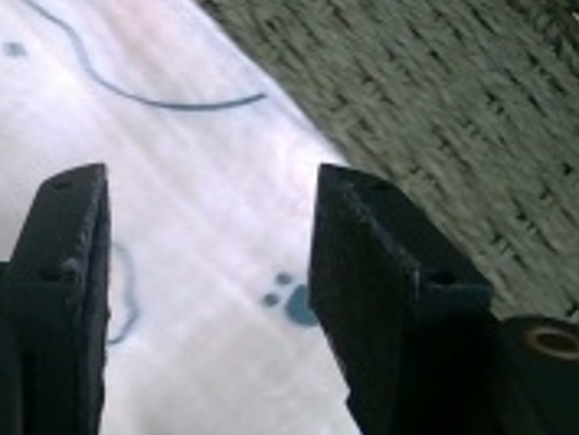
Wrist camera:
which farther the spot at (351, 315) vs the spot at (564, 50): spot at (564, 50)
3D dist the spot at (40, 318) to the spot at (443, 188) (metres): 0.145
the spot at (531, 34) camera depth (metres): 0.207
sensor-to-spot at (155, 14) distance (metres): 0.168
farther from camera (the spot at (197, 371) vs the spot at (443, 188)): spot at (443, 188)
lens-to-spot at (40, 318) distance (metres): 0.071
